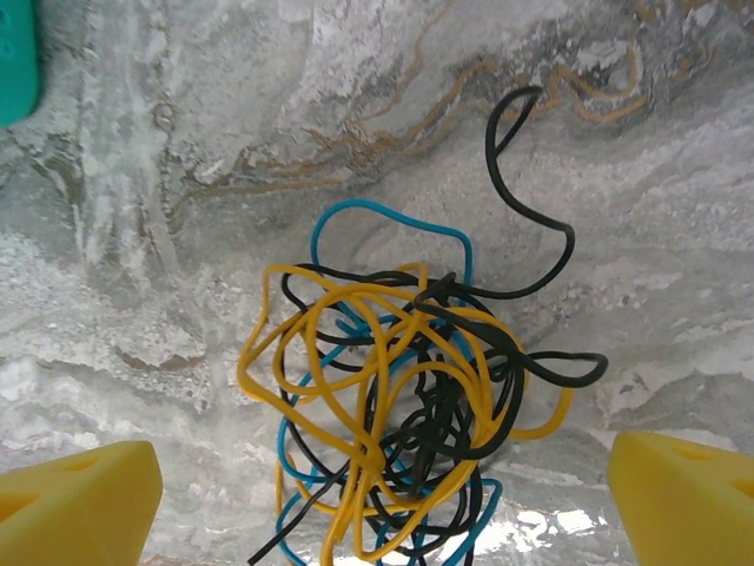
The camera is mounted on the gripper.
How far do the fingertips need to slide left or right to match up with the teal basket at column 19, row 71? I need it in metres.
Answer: 0.128 m to the left
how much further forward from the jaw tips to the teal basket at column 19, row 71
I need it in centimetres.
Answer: 10.9 cm
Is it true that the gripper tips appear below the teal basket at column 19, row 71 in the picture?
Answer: yes
